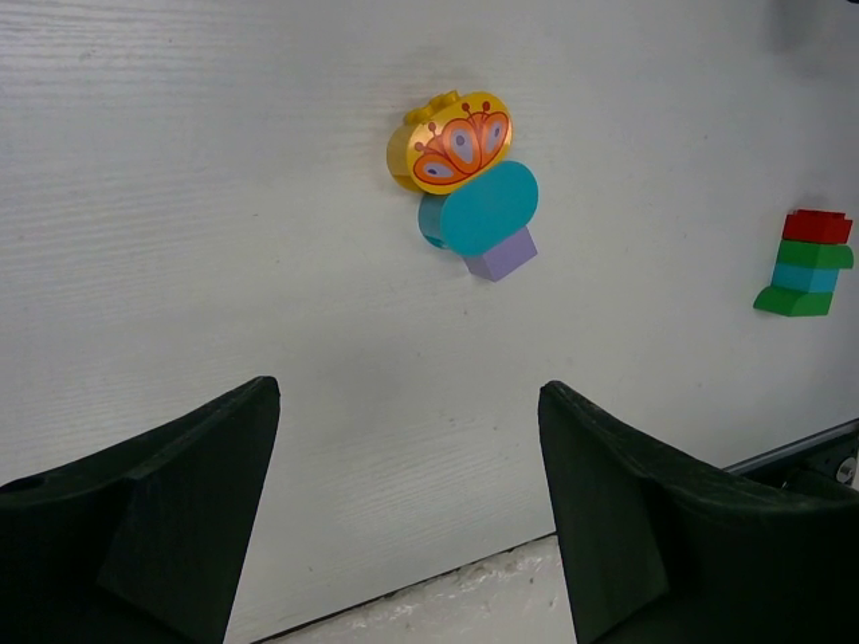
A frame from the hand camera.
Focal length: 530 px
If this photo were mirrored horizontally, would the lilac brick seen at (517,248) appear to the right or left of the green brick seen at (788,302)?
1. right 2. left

1

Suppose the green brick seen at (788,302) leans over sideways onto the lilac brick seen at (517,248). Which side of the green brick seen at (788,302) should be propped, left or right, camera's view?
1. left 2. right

1

